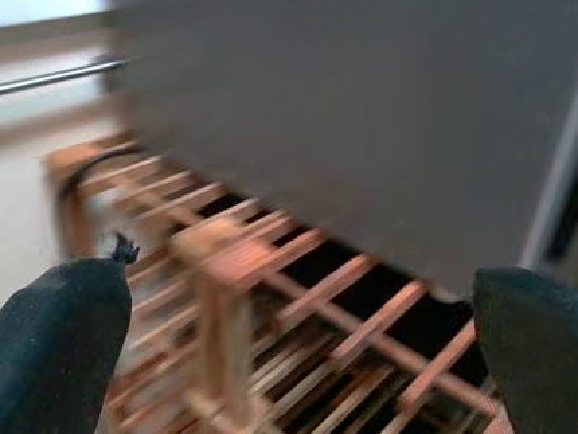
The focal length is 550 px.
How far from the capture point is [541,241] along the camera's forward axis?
31.9 centimetres

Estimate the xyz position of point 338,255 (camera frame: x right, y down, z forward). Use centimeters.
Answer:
(3.8, 3.2, 44.3)

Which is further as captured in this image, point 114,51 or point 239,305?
point 114,51

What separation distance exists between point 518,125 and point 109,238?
450mm

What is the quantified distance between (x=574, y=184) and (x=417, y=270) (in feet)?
0.395

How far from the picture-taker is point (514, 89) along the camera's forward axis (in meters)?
0.290

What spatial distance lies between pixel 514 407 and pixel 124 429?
2.541 ft

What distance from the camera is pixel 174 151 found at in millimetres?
526

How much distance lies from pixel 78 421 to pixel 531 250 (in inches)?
11.89

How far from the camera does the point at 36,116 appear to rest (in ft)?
1.661

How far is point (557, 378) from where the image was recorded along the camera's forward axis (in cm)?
7.8

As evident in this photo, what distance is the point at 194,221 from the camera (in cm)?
45.7

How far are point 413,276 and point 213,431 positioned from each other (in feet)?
0.896

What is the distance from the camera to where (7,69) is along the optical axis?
0.468m

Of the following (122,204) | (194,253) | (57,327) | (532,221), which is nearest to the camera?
(57,327)

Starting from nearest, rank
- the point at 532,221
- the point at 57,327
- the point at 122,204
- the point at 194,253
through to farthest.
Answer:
the point at 57,327
the point at 532,221
the point at 194,253
the point at 122,204

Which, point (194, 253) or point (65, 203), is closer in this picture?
point (194, 253)

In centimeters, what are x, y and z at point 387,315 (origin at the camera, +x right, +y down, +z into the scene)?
(6.2, 6.3, 35.2)

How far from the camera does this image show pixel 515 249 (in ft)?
1.083

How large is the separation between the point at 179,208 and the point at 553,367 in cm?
41.4

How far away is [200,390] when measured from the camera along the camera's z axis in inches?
20.30

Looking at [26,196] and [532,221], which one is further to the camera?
[26,196]

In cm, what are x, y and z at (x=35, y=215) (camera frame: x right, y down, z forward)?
(-25.9, -0.1, 54.6)
